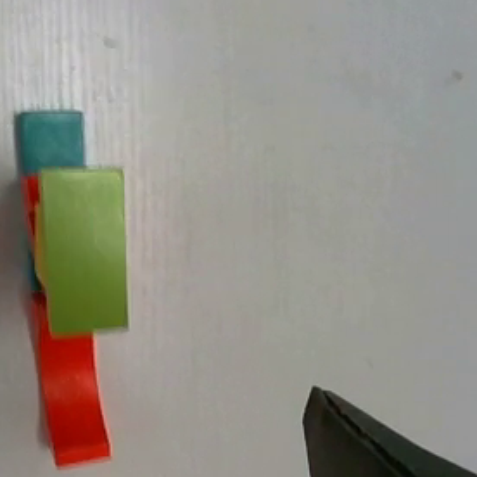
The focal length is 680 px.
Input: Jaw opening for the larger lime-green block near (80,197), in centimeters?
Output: 2.6 centimeters
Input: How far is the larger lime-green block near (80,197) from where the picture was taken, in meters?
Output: 0.201 meters
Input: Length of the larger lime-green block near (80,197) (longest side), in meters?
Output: 0.049 meters
